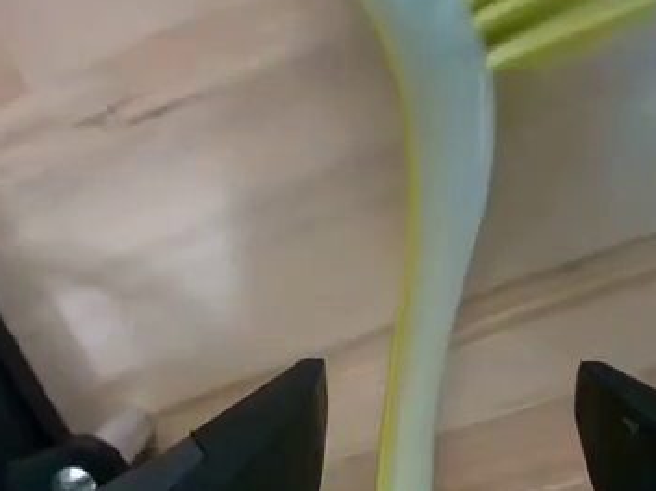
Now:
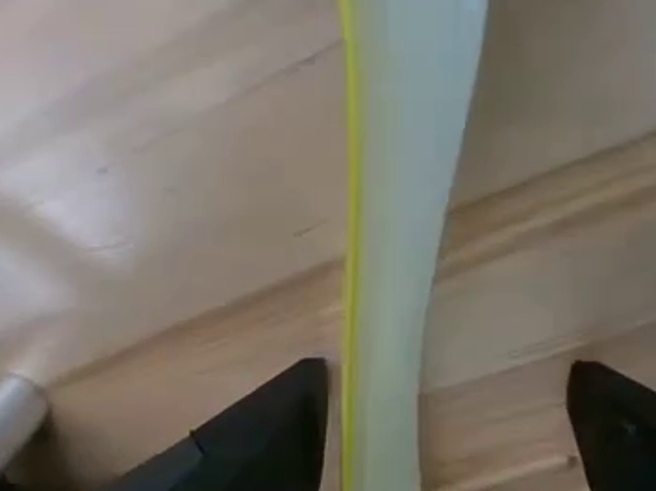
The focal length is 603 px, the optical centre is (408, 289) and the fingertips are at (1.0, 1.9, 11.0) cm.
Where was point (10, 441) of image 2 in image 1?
[127, 453]
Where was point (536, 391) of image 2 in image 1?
[514, 438]
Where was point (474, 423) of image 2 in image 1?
[470, 461]
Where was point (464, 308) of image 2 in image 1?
[467, 369]
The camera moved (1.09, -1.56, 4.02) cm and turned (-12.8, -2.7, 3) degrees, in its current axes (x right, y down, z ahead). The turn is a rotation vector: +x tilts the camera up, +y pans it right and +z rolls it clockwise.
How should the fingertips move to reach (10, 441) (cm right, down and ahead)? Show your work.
Same point in image 1: (127, 453)
Lens distortion: small
Corrected for the turn = (127, 453) rotated by (12.8, 2.7, -3) degrees = (175, 325)
Parallax in x = 175 − 10 = 165 px
Pixels from centre = 175 − 408 = -233 px
Depth = (focal length × move right − pixels from centre × move ahead) / parallax = (603 × 1.09 − (-233) × 4.02) / 165 = (657.27 − (-936.66)) / 165 = 1593.93 / 165 = 9.7 cm
Right of the camera ≈ -6.5 cm
Down from the camera ≈ 2.5 cm
From the fingertips = (right, down, depth) − fingertips = (-6.5, 2.5, 9.7) − (1.0, 1.9, 11.0) = (-7.5, 0.6, -1.3) cm
Is that point where the fingertips would close? no
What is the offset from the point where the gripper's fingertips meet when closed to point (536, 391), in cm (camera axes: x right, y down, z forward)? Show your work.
Same point in image 1: (514, 438)
Lens distortion: small
Corrected for the turn = (514, 438) rotated by (12.8, 2.7, -3) degrees = (544, 295)
Parallax in y = 295 − 391 = -96 px
Pixels from centre = 295 − 289 = 6 px
Depth = (focal length × move down − pixels from centre × move ahead) / parallax = (603 × (-1.56) − 6 × 4.02) / (-96) = (-940.68 − 24.12) / (-96) = -964.8 / (-96) = 10.0 cm
Right of the camera = (x − centre x) × depth / focal length = (536 − 408) × 10.0 / 603 = 2.1 cm
Down from the camera = (y − centre y) × depth / focal length = (391 − 289) × 10.0 / 603 = 1.7 cm
From the fingertips = (right, down, depth) − fingertips = (2.1, 1.7, 10.0) − (1.0, 1.9, 11.0) = (1.1, -0.2, -1.0) cm
Is that point where the fingertips would close? yes
